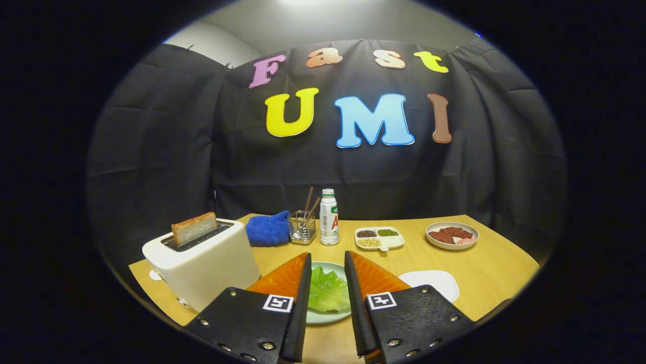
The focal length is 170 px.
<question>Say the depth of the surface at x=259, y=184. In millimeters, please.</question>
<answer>The camera is 848 mm from the surface at x=259, y=184.</answer>
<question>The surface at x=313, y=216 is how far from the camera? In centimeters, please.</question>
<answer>57.8 cm.</answer>
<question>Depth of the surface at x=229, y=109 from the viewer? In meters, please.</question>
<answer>Estimated at 0.847 m.</answer>
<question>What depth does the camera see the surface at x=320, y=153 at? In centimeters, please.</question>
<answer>The surface at x=320, y=153 sits about 76.3 cm away.</answer>
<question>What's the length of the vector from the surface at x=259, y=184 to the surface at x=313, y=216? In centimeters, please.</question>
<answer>Estimated: 44.4 cm.</answer>
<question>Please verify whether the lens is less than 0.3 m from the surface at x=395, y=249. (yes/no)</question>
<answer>No.</answer>
